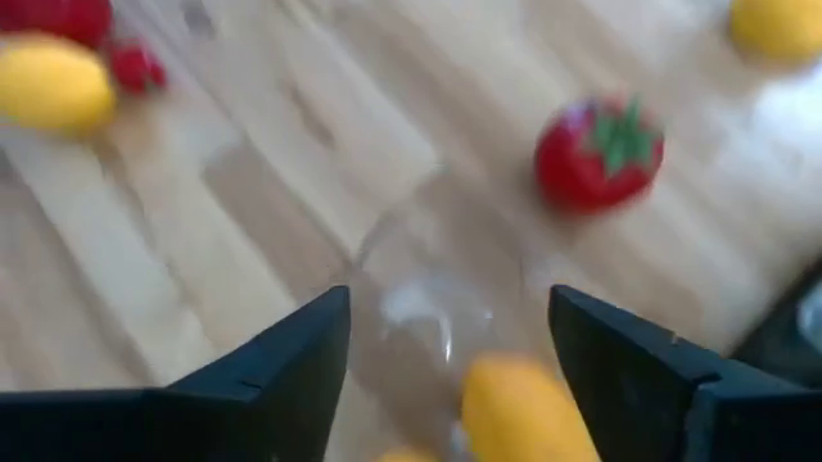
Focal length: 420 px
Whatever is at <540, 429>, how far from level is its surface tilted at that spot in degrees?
2°.
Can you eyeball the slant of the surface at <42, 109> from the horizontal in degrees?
47°.
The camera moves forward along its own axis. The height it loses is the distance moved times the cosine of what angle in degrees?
14°.
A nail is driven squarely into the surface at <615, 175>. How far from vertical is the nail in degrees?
34°.
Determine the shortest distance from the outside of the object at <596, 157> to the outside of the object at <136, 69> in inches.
9.9 inches.
